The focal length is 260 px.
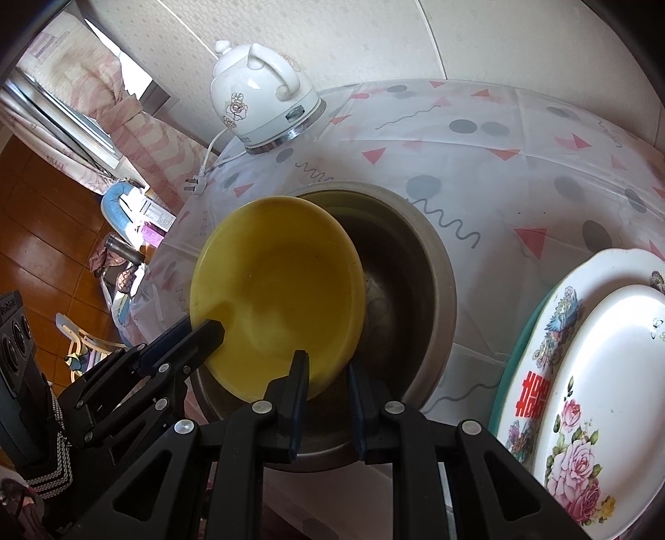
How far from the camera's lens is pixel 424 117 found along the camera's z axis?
0.745ft

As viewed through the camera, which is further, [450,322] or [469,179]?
[469,179]

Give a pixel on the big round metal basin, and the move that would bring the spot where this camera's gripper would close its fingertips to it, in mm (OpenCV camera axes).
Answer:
(419, 265), offset (45, -49, -9)

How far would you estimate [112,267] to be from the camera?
5.050 feet

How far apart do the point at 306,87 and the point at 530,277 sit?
36.6 centimetres

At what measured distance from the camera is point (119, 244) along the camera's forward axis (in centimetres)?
84.0

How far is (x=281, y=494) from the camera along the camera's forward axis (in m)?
0.14

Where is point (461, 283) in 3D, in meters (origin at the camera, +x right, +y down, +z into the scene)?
(0.086, -0.004, 0.149)

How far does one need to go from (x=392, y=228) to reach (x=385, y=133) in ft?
0.59

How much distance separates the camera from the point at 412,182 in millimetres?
198

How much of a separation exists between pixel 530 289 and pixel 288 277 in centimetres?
16.0

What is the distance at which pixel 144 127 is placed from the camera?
36.7cm

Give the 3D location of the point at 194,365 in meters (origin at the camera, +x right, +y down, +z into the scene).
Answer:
(-0.075, 0.043, 0.127)

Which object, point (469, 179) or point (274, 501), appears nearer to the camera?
point (274, 501)

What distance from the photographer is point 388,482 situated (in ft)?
0.38

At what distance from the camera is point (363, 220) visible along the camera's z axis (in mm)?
150

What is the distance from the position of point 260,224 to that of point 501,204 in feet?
0.57
